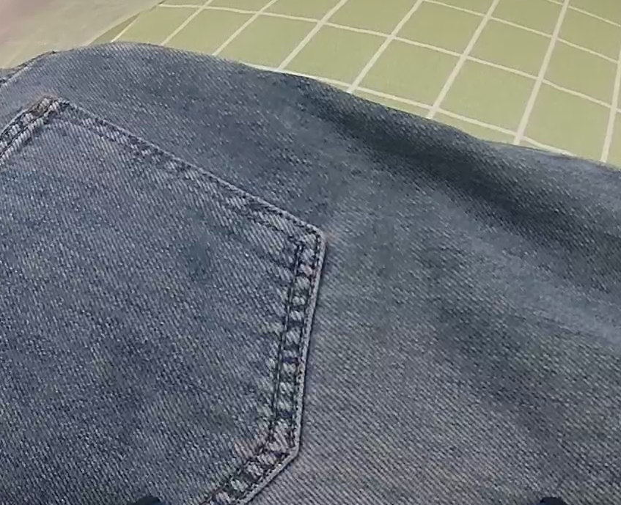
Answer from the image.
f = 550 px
What's the distance to the spot at (20, 218) from the camera position?
That's 15.9 centimeters.
closer to camera: the spot at (402, 52) or the spot at (475, 418)?
The spot at (475, 418) is nearer the lens.
Say the depth of the spot at (157, 32).
28.9 centimeters.
What distance is there between the spot at (20, 218) and the spot at (157, 32)?
Roughly 17.3 centimeters.
Depth to the spot at (64, 242), please.
Estimated at 15.7 centimeters.
Checking: how far is the spot at (109, 198) from my camera right now?
16.7 centimeters or so.
